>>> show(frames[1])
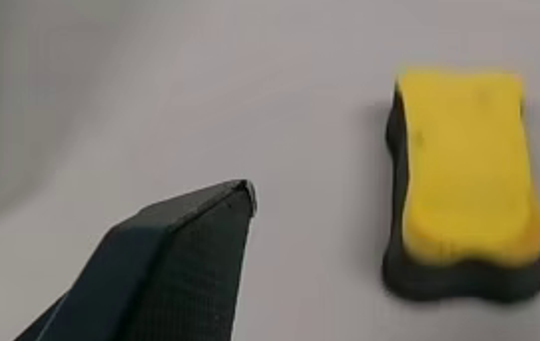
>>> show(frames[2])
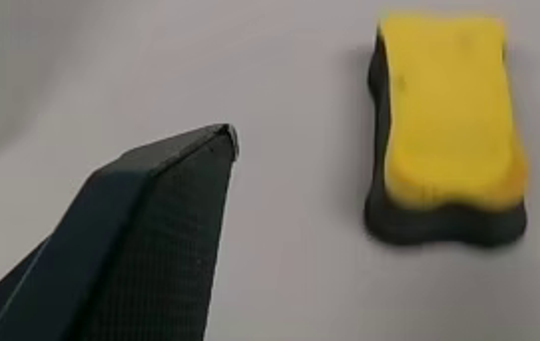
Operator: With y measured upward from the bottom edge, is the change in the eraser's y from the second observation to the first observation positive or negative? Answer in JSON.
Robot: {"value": "negative"}
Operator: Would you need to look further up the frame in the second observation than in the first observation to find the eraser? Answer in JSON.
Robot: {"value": "yes"}
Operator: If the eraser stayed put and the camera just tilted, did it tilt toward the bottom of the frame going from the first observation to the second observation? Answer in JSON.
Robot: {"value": "yes"}
